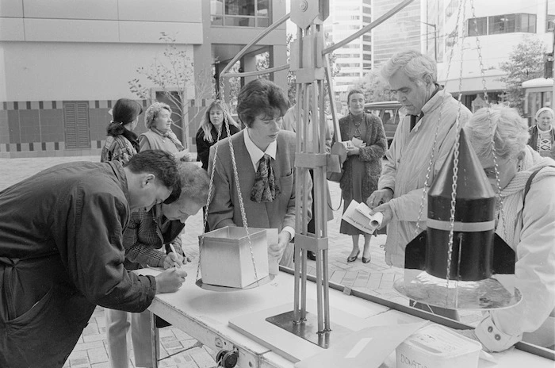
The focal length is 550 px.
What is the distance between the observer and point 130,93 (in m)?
14.5

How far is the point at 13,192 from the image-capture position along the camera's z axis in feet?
5.26

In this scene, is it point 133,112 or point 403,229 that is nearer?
point 403,229

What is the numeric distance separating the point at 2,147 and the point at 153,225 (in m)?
13.8

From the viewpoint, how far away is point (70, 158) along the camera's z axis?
1439 centimetres

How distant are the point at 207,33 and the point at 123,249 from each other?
14676 mm

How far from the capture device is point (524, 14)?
24.4 m

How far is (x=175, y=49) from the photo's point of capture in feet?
48.3

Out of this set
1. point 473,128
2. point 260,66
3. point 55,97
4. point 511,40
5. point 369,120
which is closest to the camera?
point 473,128

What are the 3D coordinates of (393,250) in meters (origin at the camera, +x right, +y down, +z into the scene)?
(0.50, 0.29, 2.40)

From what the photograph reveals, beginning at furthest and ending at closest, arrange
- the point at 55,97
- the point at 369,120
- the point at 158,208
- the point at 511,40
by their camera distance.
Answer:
the point at 511,40
the point at 55,97
the point at 369,120
the point at 158,208

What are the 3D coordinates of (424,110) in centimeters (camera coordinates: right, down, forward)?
(61, -31, 231)

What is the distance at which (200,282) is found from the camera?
185 cm

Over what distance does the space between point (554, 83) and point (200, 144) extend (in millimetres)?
4076

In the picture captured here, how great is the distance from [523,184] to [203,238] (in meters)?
0.96

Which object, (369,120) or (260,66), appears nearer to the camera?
(369,120)

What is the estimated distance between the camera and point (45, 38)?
44.4 feet

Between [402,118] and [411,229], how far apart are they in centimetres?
59

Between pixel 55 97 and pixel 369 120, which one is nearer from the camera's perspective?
pixel 369 120

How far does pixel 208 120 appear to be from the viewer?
4.92 m

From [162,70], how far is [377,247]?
10503 mm

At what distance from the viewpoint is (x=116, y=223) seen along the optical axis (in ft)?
5.04

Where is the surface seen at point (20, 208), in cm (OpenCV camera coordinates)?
(-72, 7, 155)
